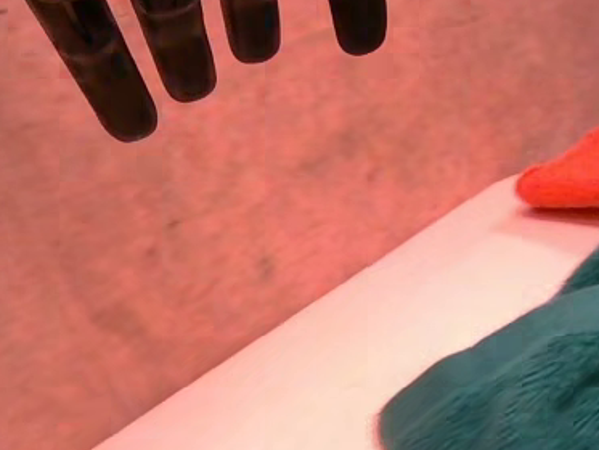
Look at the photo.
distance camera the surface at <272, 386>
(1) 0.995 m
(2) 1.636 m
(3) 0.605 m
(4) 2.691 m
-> 3
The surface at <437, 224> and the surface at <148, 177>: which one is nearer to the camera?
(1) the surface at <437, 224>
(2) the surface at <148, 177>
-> 2
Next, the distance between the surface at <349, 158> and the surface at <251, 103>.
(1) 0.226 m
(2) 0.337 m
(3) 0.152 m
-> 3
